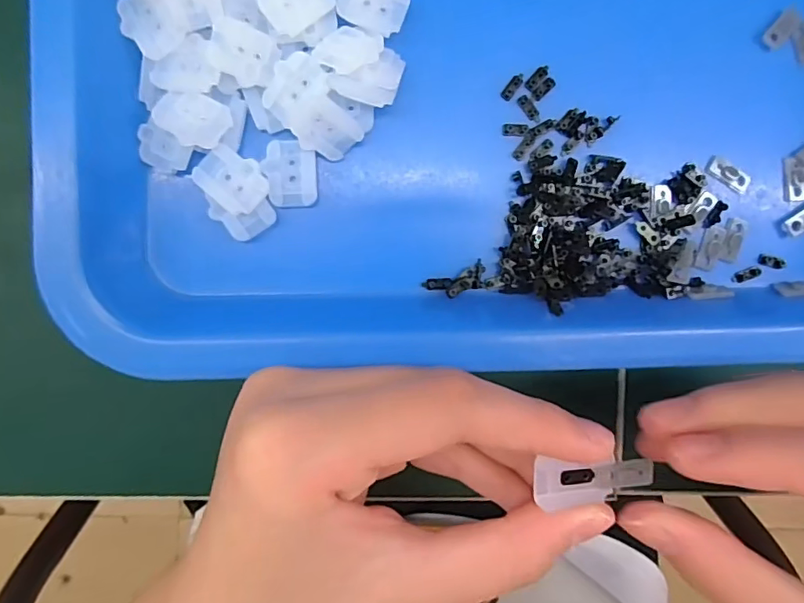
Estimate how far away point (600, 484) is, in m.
0.137
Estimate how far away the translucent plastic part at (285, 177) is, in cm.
17.3
